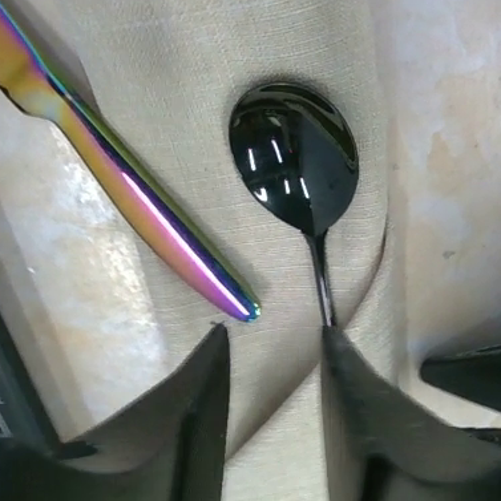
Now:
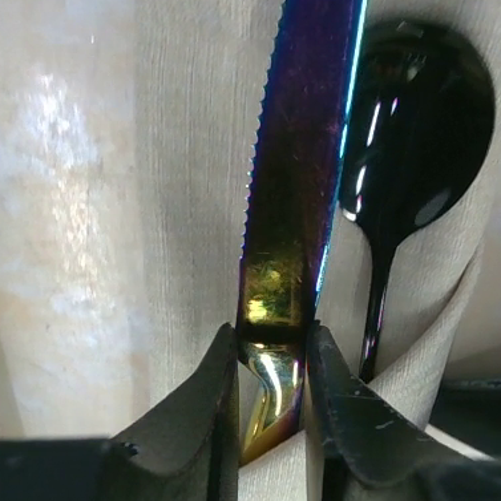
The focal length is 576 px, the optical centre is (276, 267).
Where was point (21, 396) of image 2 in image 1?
[91, 403]
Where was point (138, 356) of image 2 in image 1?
[172, 357]
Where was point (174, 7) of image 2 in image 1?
[145, 103]
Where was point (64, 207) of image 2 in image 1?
[96, 256]
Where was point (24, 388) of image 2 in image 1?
[92, 396]
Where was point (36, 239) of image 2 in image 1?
[81, 282]
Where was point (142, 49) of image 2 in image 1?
[129, 135]
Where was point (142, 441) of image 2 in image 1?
on the gripper
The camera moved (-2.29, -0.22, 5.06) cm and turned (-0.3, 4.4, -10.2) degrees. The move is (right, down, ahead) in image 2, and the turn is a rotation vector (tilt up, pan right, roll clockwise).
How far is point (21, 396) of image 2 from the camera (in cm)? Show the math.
Same point in image 1: (91, 403)
Lens distortion: small
With the camera's turn undone = (91, 403) rotated by (0.3, -4.4, 10.2) degrees = (20, 364)
Parallax in y = 364 − 396 = -32 px
Pixels from centre = 364 − 267 = 97 px
Depth = (focal length × move down − pixels from centre × move ahead) / parallax = (576 × (-0.22) − 97 × 5.06) / (-32) = (-126.72 − 490.82) / (-32) = -617.54 / (-32) = 19.3 cm
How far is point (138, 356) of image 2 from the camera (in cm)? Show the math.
Same point in image 1: (172, 357)
Lens distortion: small
With the camera's turn undone = (172, 357) rotated by (0.3, -4.4, 10.2) degrees = (112, 331)
Parallax in x = 112 − 138 = -26 px
Pixels from centre = 112 − 276 = -164 px
Depth = (focal length × move right − pixels from centre × move ahead) / parallax = (576 × (-2.29) − (-164) × 5.06) / (-26) = (-1319.04 − (-829.84)) / (-26) = -489.2 / (-26) = 18.8 cm
